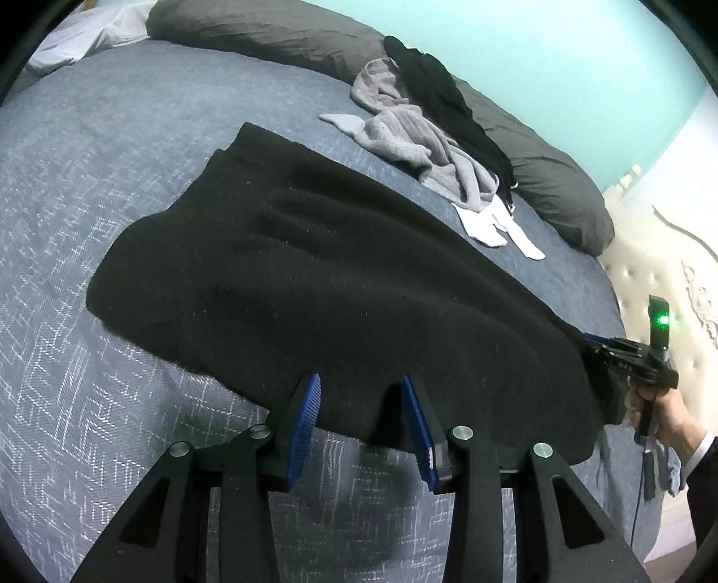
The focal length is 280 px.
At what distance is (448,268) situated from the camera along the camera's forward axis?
213 mm

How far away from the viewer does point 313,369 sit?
133 mm

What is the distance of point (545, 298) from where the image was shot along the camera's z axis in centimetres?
41.0

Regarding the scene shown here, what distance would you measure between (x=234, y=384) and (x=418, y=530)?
0.136m

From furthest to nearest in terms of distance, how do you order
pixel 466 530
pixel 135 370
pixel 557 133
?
pixel 557 133
pixel 135 370
pixel 466 530

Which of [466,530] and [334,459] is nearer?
[466,530]

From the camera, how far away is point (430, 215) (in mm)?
231

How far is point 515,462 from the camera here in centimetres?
6.5

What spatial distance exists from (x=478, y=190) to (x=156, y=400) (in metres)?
0.500

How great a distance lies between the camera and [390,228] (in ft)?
0.654

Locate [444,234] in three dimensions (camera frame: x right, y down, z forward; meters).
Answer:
(0.073, -0.063, 0.231)

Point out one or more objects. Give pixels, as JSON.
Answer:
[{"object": "cream tufted headboard", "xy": [664, 269]}, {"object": "blue bedspread", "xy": [90, 180]}, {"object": "black garment", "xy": [314, 269]}]

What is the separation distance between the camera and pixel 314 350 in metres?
0.135

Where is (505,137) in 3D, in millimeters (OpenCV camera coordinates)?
(419, -491, 616)

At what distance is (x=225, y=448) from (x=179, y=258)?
0.315ft

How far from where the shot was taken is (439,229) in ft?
0.755

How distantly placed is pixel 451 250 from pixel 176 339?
0.214 metres

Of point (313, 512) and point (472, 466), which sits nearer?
point (472, 466)
